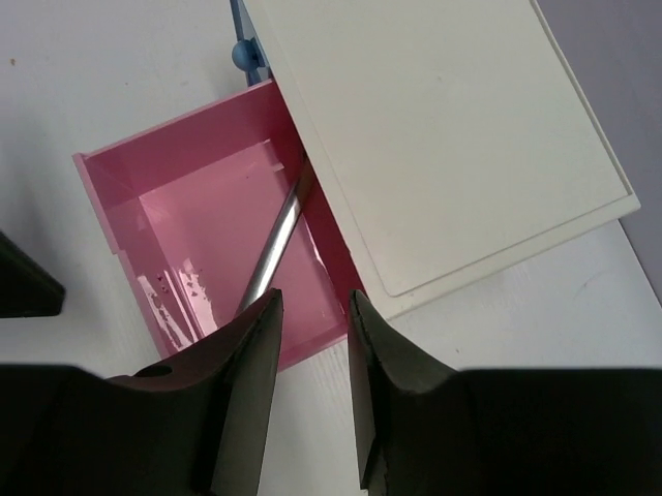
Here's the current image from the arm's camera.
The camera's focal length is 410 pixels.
Question: Estimate how far the pink drawer at (187, 193) sits to the left or right of the gripper tips.
A. left: 3.8 inches
B. right: 3.8 inches
Answer: A

Question: How far forward until the jaws are level with the pink drawer at (187, 193)?
A. 10.5 inches
B. 5.2 inches
C. 21.1 inches
Answer: B

